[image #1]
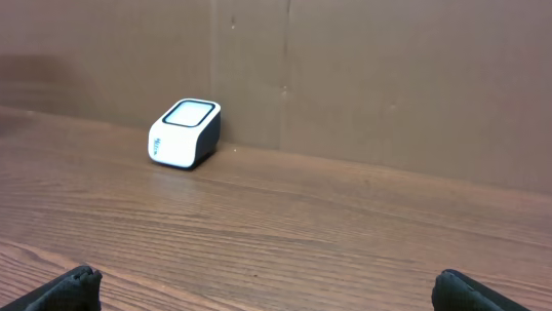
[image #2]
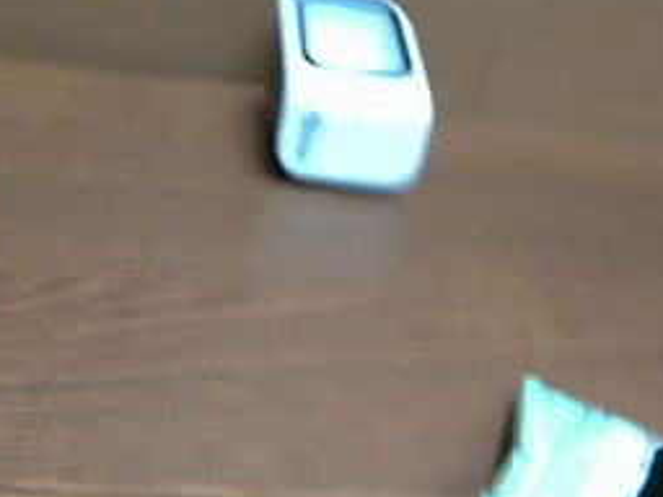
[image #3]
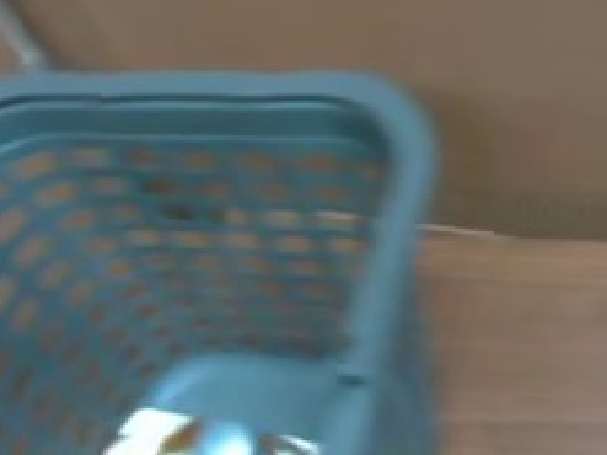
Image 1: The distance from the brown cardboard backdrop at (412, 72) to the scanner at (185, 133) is 38.5 centimetres.
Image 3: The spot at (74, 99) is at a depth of 48.5 centimetres.
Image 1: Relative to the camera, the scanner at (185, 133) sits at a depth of 54.1 centimetres.
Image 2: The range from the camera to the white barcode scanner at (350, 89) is 49.4 centimetres.
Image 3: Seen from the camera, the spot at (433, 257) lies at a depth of 68.6 centimetres.
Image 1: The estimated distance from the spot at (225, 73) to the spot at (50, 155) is 34.2 centimetres.
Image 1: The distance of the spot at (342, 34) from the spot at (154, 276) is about 45.5 centimetres.
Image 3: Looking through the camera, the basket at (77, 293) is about 56.7 centimetres away.
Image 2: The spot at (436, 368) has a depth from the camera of 39.9 centimetres.
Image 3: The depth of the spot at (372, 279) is 32.8 centimetres.
